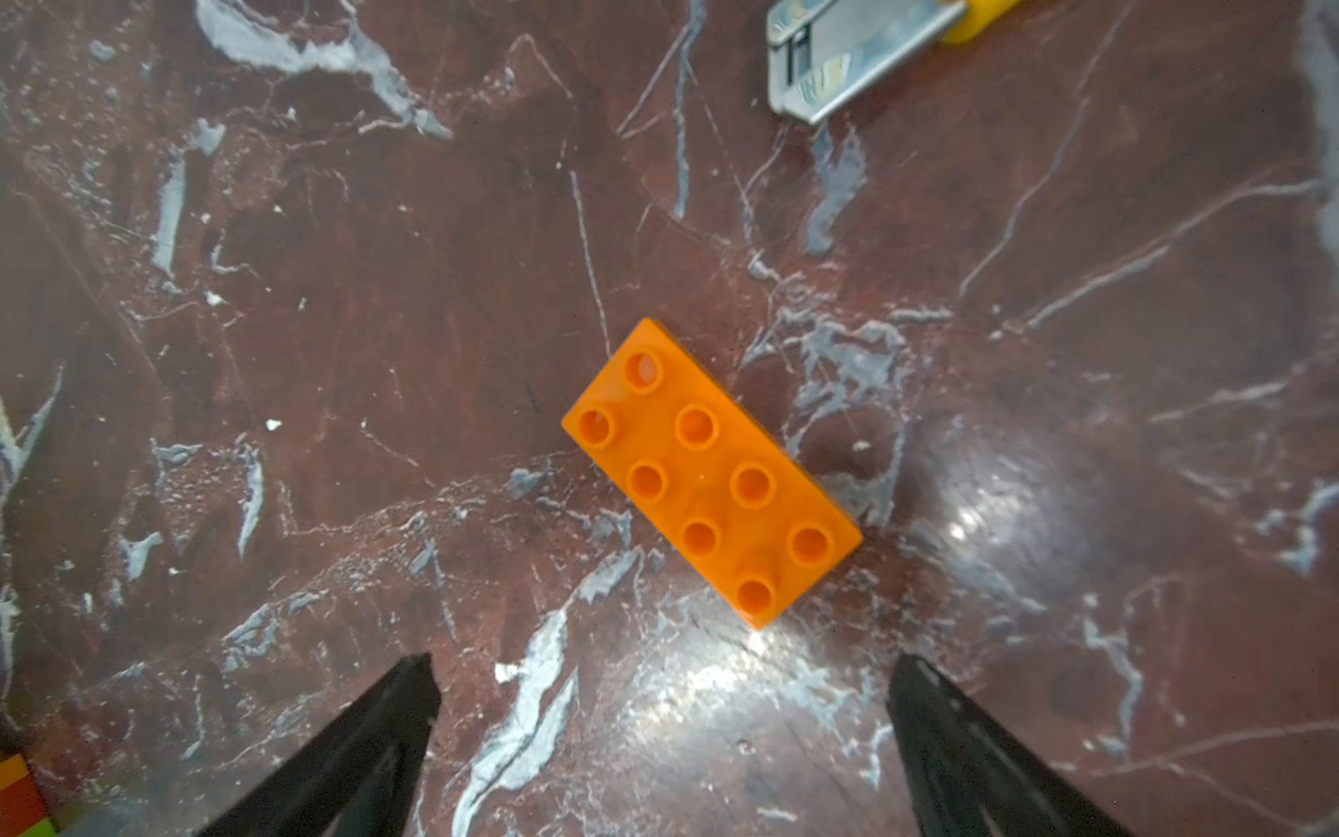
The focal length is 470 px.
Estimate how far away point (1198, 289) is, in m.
0.09
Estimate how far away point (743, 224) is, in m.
0.10
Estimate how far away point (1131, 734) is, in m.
0.10
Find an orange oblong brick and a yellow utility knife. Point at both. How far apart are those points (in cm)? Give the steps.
Orange oblong brick: pixel (676, 443), depth ≈ 10.2 cm
Yellow utility knife: pixel (834, 42), depth ≈ 8.4 cm
Difference across the image ≈ 7.3 cm
Depth difference = 10.2 − 8.4 = 1.8 cm
Total distance = √(difference across the image² + depth difference²) = √(7.3² + 1.8²) = 7.5 cm
